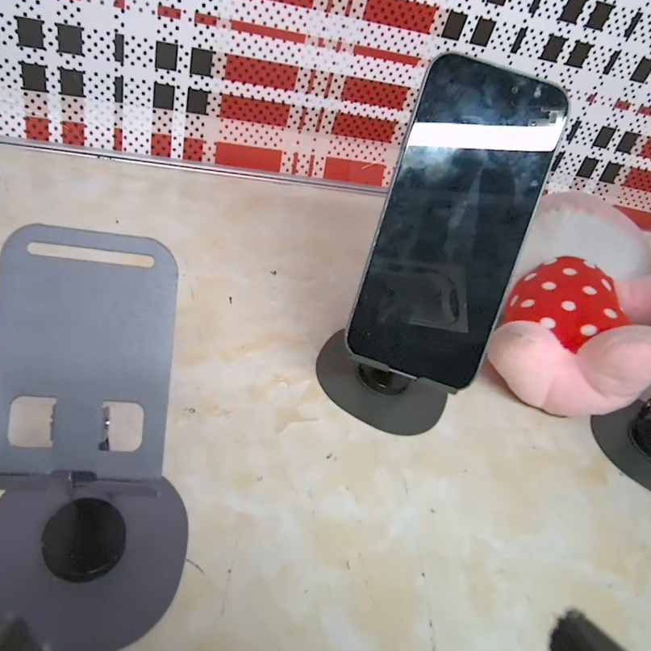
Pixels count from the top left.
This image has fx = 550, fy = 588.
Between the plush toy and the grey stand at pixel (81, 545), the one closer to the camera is the grey stand.
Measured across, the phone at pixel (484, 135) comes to 7.0 centimeters.
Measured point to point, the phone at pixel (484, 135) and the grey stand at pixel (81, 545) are 25.1 centimeters apart.
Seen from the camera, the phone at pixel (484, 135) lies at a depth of 26.4 centimeters.
